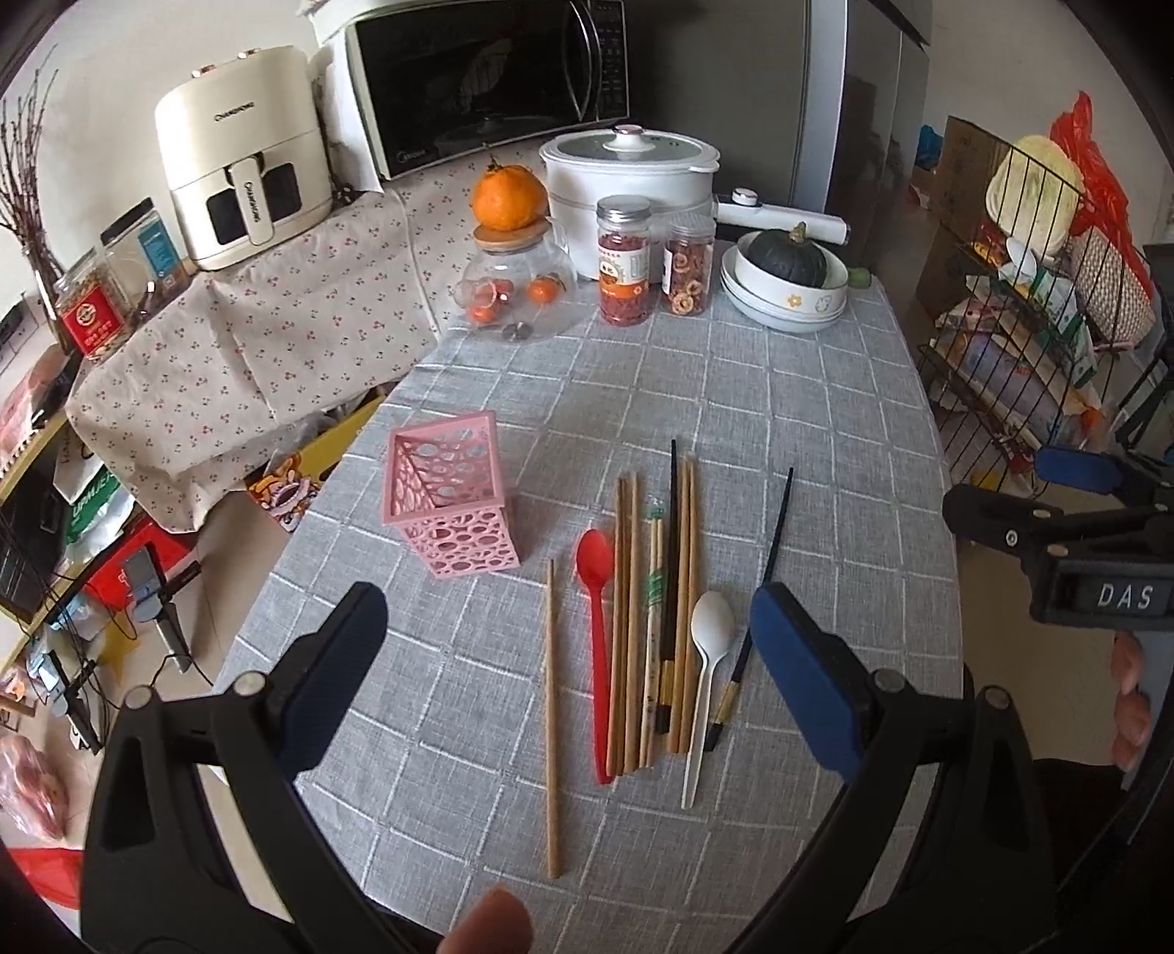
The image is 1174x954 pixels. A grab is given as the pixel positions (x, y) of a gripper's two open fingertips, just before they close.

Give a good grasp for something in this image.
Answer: [[392, 532], [518, 493]]

